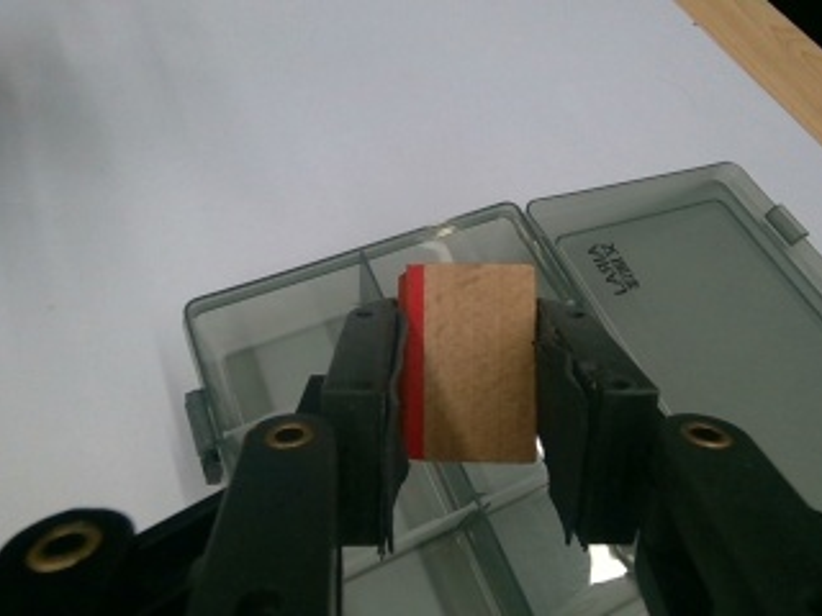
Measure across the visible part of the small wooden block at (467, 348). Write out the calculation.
True size ≈ 3.2 cm
Opposite edges: (467, 265), (467, 460)
Size in the image = 460 - 265 = 195 px
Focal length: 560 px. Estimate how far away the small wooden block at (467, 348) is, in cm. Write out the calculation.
Distance = focal length * true size / size in the image = 560 * 3.2 / 195 = 9.2 cm
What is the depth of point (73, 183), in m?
0.258
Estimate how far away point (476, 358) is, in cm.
9.1
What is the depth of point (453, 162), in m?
0.285
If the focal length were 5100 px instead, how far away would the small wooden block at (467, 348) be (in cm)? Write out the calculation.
Distance = focal length * true size / size in the image = 5100 * 3.2 / 195 = 83.7 cm
